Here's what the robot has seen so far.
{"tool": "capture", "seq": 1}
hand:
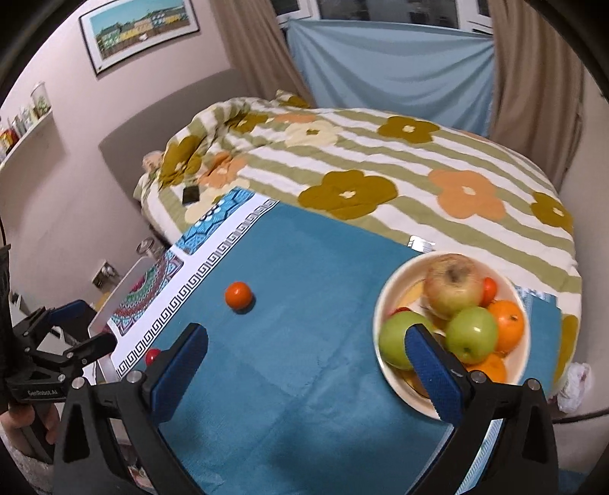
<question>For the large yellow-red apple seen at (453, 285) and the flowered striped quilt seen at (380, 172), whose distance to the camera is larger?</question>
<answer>The flowered striped quilt</answer>
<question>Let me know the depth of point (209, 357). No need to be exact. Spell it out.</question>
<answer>Twenty-seven centimetres</answer>
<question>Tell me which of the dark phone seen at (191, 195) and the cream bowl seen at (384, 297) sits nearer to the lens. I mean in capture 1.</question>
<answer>The cream bowl</answer>
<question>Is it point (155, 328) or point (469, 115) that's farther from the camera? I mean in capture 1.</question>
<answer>Point (469, 115)</answer>
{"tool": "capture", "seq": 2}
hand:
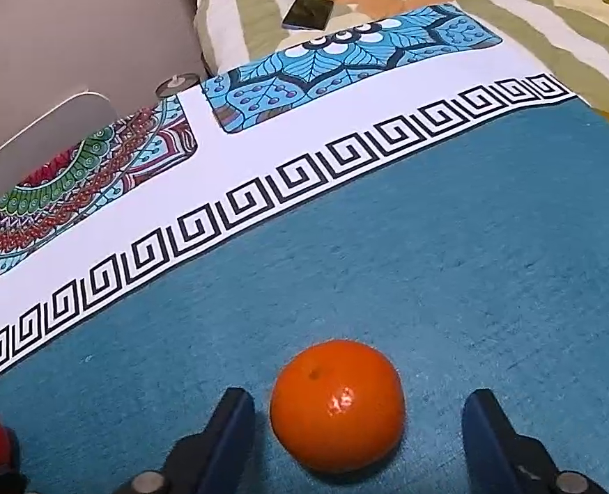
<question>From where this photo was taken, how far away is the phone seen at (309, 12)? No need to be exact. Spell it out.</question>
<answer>Seventy-one centimetres</answer>
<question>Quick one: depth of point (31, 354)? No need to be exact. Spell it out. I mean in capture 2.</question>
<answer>Seventeen centimetres</answer>
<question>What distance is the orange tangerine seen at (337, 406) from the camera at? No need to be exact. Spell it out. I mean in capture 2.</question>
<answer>Ten centimetres</answer>
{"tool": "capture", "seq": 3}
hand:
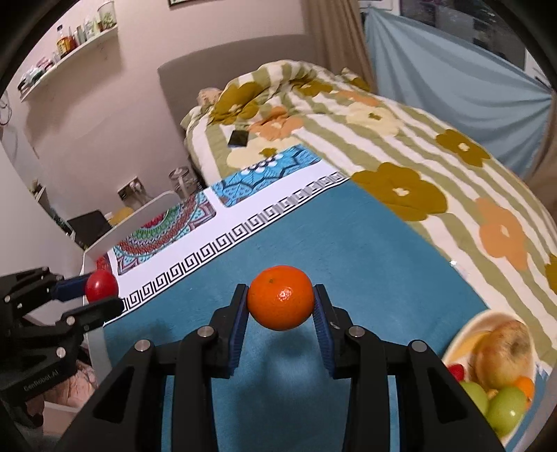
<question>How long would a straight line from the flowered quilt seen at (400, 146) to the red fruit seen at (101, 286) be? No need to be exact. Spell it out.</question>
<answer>Eighty-nine centimetres</answer>
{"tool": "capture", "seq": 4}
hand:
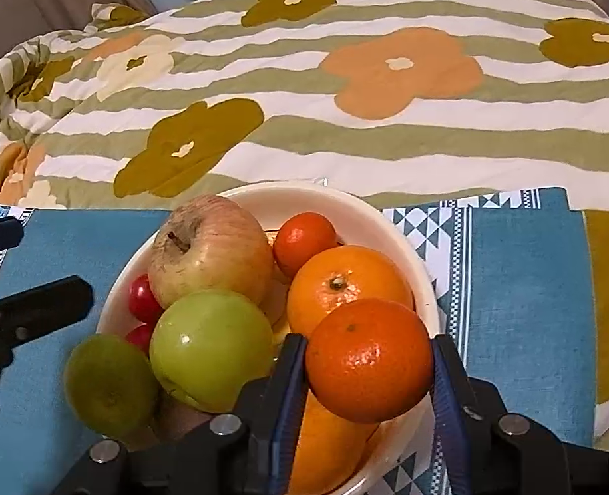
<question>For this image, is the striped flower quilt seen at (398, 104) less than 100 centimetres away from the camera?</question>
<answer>Yep</answer>
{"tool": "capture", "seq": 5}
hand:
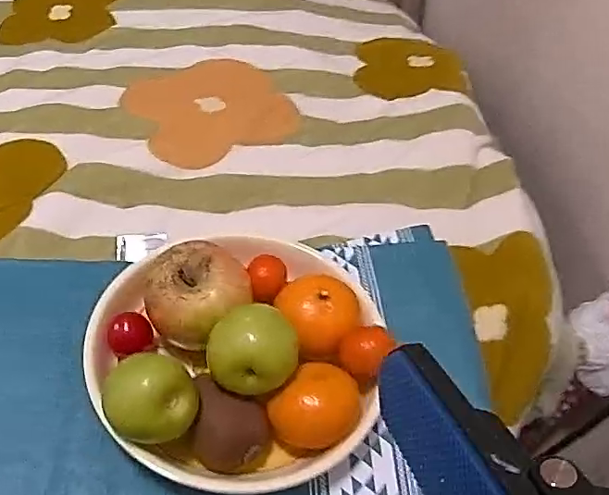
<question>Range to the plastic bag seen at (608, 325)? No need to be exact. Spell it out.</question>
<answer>Seventy-nine centimetres</answer>
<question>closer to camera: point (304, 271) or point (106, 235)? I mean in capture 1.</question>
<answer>Point (304, 271)</answer>
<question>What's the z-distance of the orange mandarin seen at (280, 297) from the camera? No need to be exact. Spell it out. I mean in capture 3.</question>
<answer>Ten centimetres</answer>
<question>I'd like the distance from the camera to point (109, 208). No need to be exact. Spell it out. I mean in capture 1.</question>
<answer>Ninety-seven centimetres</answer>
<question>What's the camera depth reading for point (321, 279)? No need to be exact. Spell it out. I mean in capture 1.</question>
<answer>Thirty-one centimetres</answer>
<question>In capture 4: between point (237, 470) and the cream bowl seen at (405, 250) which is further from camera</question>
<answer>The cream bowl seen at (405, 250)</answer>
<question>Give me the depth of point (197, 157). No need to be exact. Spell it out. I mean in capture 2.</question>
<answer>Twenty-one centimetres</answer>
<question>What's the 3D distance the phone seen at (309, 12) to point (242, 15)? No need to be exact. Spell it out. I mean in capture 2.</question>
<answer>Twelve centimetres</answer>
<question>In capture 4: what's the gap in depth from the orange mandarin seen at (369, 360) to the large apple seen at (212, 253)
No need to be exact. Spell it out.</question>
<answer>Ten centimetres</answer>
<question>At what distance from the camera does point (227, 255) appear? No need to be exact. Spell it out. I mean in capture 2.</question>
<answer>Seventeen centimetres</answer>
